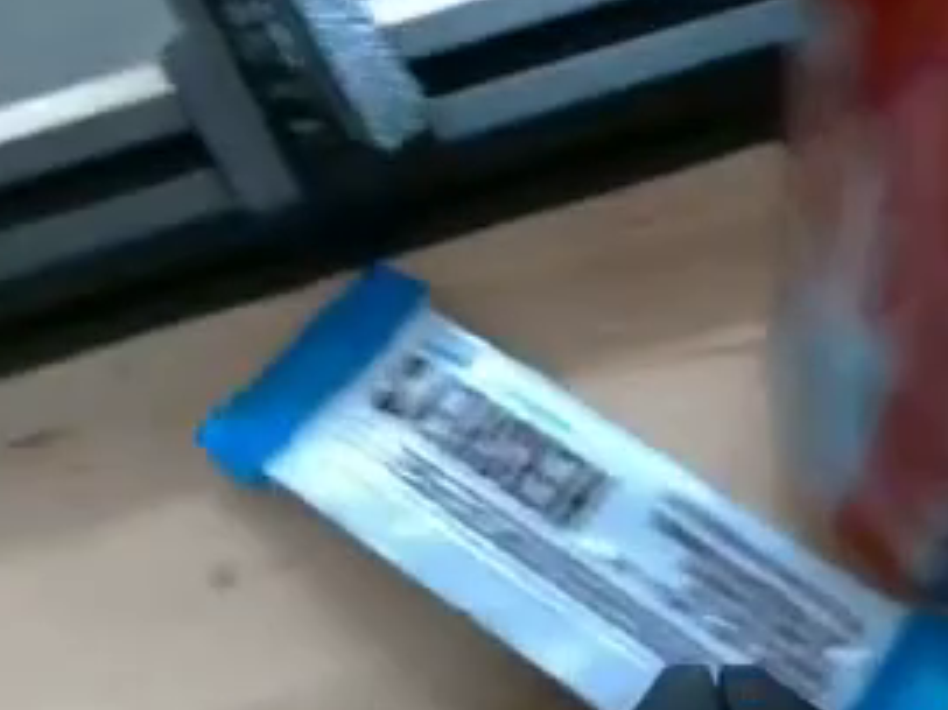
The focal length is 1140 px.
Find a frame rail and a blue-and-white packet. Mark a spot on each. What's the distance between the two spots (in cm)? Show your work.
Frame rail: at (267, 47), depth ≈ 12.5 cm
Blue-and-white packet: at (592, 547), depth ≈ 12.9 cm
Offset across the image ≈ 6.6 cm
Depth offset = 12.9 − 12.5 = 0.4 cm
Total distance = √(offset across the image² + depth offset²) = √(6.6² + 0.4²) = 6.6 cm
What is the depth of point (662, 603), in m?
0.126
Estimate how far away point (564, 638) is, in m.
0.126
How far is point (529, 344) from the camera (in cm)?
14.8
